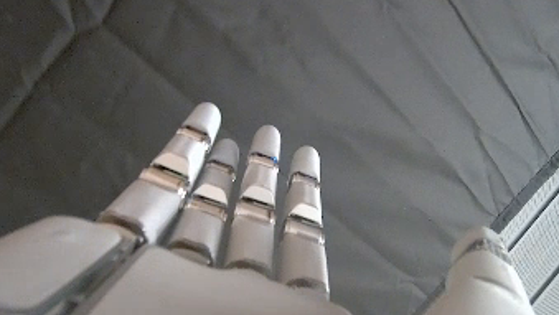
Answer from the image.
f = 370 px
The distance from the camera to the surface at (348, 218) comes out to 74.3 cm.
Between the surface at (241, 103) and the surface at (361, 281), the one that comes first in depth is the surface at (241, 103).
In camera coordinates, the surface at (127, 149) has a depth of 59.2 cm.
